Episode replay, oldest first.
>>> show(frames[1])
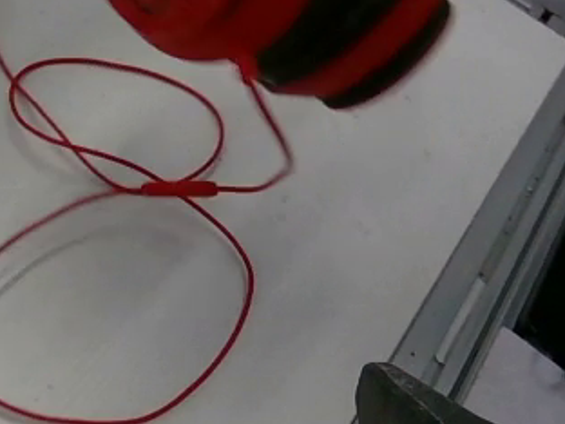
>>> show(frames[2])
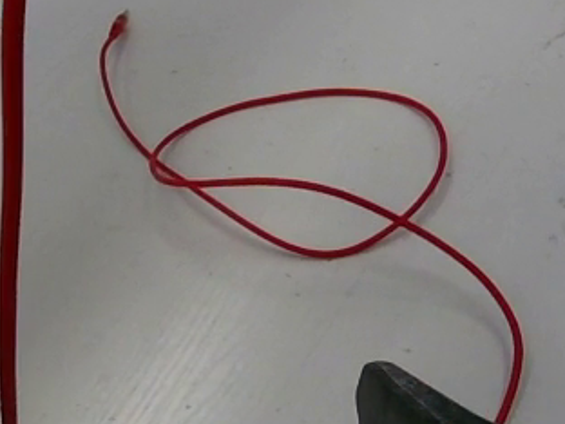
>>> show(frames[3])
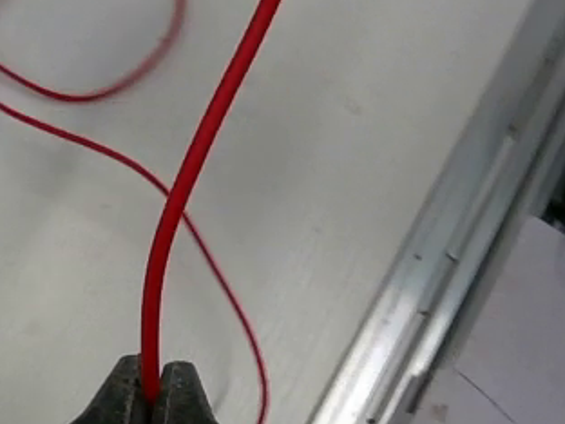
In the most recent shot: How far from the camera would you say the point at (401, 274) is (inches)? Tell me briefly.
Approximately 14.4 inches.

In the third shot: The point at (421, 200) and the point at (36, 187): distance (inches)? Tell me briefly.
Estimated: 7.6 inches.

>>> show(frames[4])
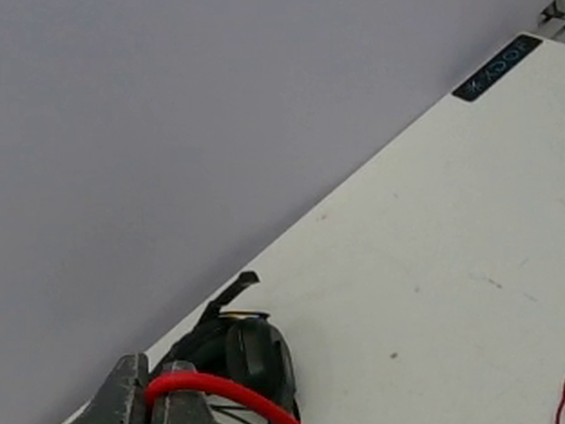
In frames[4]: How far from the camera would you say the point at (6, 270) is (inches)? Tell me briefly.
About 25.8 inches from the camera.

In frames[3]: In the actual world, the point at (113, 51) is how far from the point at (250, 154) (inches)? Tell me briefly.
3.4 inches

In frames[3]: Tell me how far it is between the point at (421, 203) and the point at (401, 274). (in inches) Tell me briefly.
Around 1.5 inches, point to point.

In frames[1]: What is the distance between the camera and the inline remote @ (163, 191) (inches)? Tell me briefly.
About 16.7 inches.

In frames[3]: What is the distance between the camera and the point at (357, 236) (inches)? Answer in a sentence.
I'd say 14.3 inches.

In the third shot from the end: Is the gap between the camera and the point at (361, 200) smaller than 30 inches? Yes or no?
Yes.

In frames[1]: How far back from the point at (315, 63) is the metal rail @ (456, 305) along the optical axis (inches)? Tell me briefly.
About 7.8 inches further away.

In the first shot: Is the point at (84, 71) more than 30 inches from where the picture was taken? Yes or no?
No.

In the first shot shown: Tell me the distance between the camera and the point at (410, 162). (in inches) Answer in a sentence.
The point at (410, 162) sits about 20.2 inches away.

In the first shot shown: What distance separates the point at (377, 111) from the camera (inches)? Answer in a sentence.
It's roughly 20.9 inches from the lens.

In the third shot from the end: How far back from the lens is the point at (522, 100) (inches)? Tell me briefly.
Somewhere near 13.9 inches.

